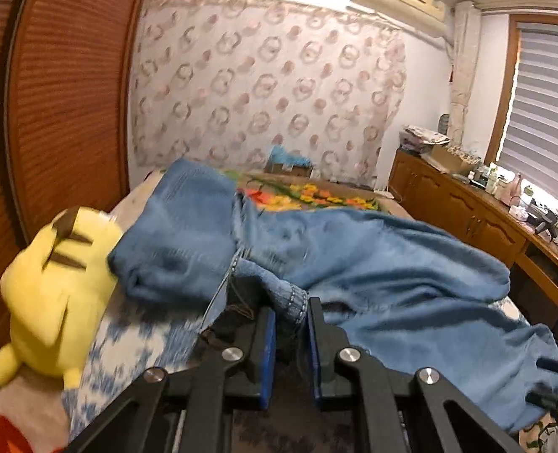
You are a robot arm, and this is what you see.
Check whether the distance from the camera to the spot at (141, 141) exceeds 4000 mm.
No
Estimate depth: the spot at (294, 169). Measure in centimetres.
The camera is 195.9 cm from the spot at (294, 169).
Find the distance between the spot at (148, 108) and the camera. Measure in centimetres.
That's 174.8 cm.
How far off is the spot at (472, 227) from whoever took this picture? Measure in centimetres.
Around 129.6 cm.
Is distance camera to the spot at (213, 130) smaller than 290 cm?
Yes
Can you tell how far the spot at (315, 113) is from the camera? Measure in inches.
The spot at (315, 113) sits about 77.5 in away.
